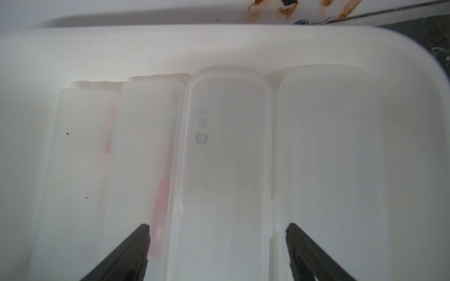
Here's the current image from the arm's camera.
If we only count the gripper's forward direction, how far is the small printed logo from the fingertips? Report lengths in inches. Tell me briefly. 2.0 inches or so.
Side of the small printed logo with respect to the end effector: left or right? Tell me briefly. Should be left.
